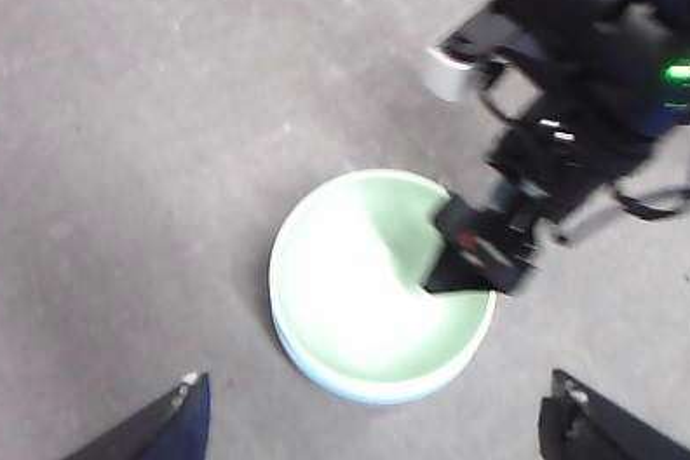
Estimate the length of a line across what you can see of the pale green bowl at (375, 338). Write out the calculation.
Physical size ≈ 15.3 cm
Edge pixels: (324, 183), (423, 395)
Size in pixels = √((423 - 324)² + (395 - 183)²) = 234 px
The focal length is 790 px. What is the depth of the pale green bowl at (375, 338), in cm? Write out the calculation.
Distance = focal length · physical size / size in pixels = 790 · 15.3 / 234 = 51.7 cm
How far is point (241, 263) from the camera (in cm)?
56.6
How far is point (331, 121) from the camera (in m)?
0.649
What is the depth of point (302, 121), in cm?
64.5
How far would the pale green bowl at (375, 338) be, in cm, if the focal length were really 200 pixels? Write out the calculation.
Distance = focal length · physical size / size in pixels = 200 · 15.3 / 234 = 13.1 cm
